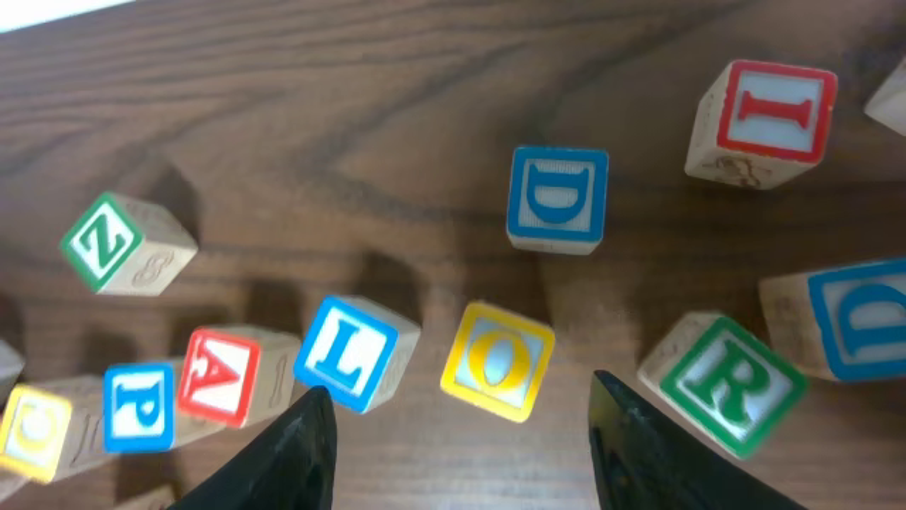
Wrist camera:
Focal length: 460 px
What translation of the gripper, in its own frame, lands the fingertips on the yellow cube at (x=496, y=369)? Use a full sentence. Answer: Go 15 millimetres to the right, 22 millimetres down and 44 millimetres forward.
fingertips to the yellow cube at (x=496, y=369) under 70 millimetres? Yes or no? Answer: Yes
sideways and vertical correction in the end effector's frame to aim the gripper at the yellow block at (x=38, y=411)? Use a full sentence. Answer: Move the gripper 158 millimetres to the left and 58 millimetres down.
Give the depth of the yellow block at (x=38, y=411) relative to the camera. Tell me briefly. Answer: Maybe 176 millimetres.
